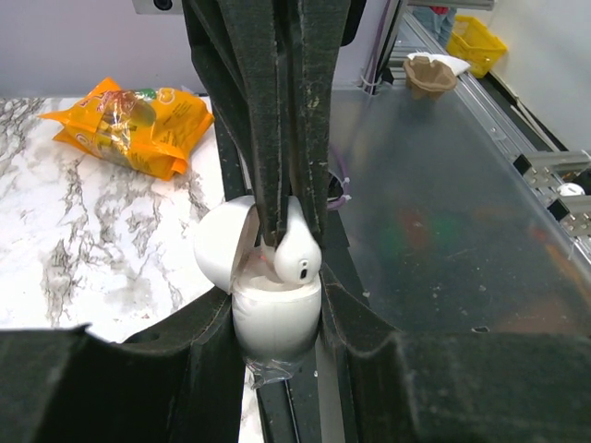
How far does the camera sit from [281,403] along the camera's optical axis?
376 mm

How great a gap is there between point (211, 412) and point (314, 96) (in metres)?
0.075

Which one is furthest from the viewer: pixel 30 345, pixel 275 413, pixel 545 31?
pixel 545 31

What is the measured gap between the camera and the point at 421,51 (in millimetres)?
902

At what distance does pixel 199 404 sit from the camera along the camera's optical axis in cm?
7.0

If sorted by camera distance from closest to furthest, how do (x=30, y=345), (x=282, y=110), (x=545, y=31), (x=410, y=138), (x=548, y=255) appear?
(x=30, y=345), (x=282, y=110), (x=548, y=255), (x=410, y=138), (x=545, y=31)

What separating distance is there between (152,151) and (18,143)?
22.2 cm

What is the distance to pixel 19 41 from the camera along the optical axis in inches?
22.00

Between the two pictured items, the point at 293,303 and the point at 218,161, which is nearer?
the point at 293,303

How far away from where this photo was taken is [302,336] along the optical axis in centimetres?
9.1

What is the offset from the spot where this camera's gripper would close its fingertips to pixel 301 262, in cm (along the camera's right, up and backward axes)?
(0.7, 1.0, 5.9)

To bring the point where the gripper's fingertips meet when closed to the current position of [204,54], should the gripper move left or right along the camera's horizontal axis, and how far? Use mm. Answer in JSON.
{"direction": "left", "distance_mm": 25}

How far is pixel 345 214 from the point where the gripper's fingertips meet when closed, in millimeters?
402

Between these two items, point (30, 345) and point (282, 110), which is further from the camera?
point (282, 110)

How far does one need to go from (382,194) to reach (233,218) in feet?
1.676

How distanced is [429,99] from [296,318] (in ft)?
2.626

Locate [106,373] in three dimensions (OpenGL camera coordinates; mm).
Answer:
(-23, -18, -44)

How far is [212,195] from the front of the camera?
1.727ft

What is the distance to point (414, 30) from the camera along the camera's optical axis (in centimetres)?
98.5

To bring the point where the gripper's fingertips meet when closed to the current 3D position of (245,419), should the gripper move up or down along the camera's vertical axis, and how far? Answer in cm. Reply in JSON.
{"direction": "down", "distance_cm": 17.5}

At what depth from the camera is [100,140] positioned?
1.608 ft

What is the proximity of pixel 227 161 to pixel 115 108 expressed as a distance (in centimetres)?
17.2

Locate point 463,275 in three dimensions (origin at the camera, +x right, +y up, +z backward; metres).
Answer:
(0.233, -0.070, -0.508)

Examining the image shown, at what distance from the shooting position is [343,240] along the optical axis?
1.678 ft

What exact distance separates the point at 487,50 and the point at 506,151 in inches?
83.05

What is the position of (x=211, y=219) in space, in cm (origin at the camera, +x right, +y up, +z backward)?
(-2.3, 0.2, -9.4)

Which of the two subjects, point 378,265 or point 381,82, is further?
point 381,82
